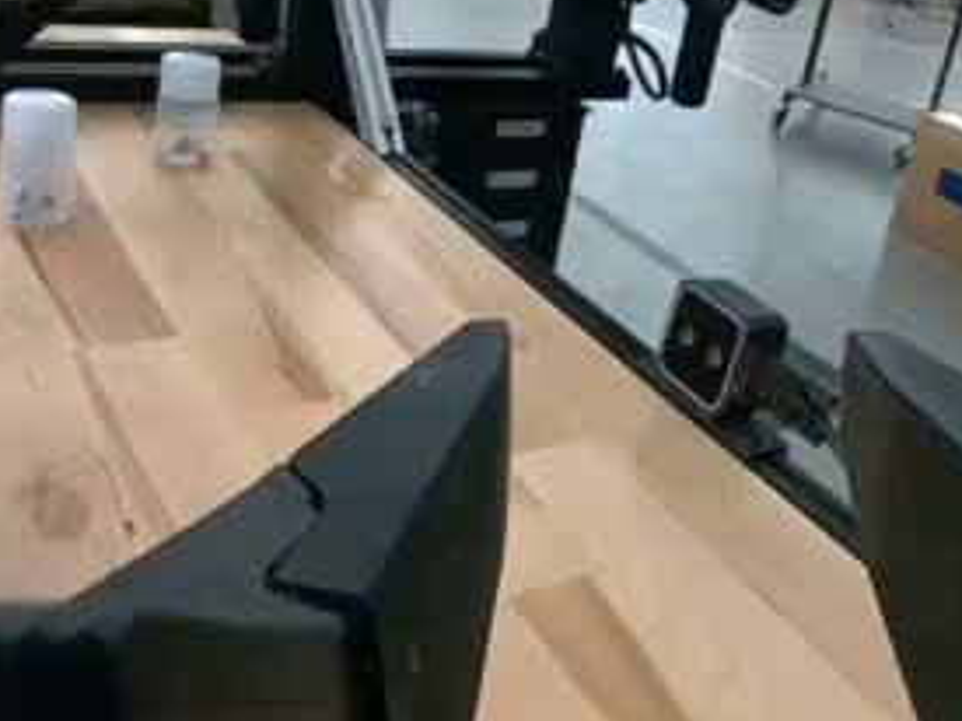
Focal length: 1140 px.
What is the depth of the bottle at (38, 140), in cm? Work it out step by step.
Physical span ≈ 6.7 cm
Opposite edges: (38, 89), (38, 225)
Span in pixels = 225 − 89 = 136 px
Depth = focal length × physical span / span in pixels = 1140 × 6.7 / 136 = 56.2 cm
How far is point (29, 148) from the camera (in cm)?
54.3
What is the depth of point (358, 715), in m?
0.061
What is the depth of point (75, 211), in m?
0.567
